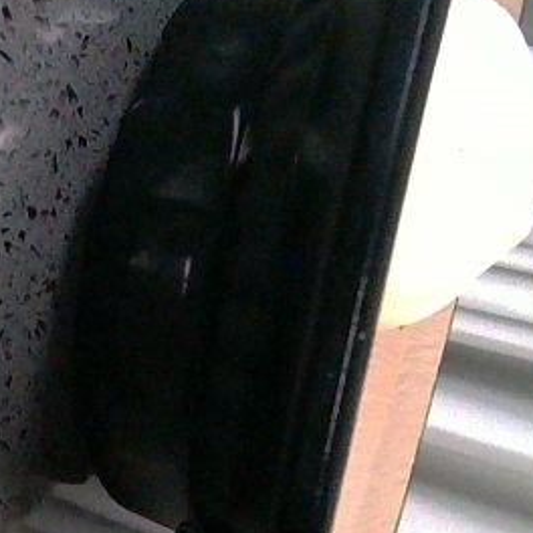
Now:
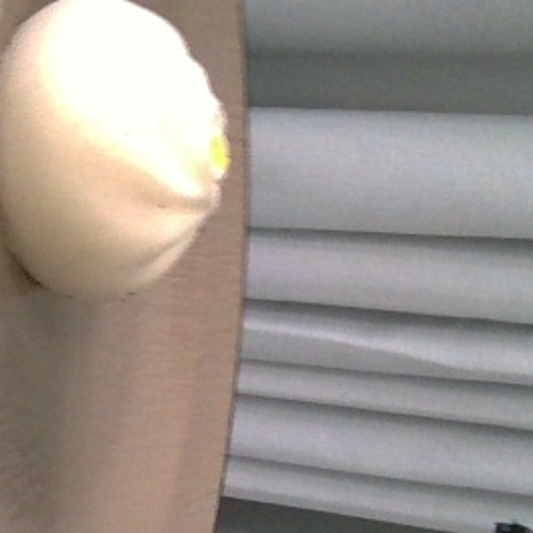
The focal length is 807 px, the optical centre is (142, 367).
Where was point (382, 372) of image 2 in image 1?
[521, 280]
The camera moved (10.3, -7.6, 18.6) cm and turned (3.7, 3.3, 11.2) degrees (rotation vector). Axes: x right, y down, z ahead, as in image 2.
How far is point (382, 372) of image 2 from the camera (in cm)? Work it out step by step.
Match in image 1: (521, 280)
Lens distortion: small
Without the rotation = (521, 280) rotated by (-3.7, -3.3, -11.2) degrees = (445, 268)
Shift in y = 268 - 372 = -104 px
Pixels from centre = 268 - 367 = -99 px
Depth = (focal length * move down - pixels from centre * move ahead) / shift = (807 * (-7.6) - (-99) * 18.6) / (-104) = (-6133.2 - (-1841.4)) / (-104) = -4291.8 / (-104) = 41.3 cm
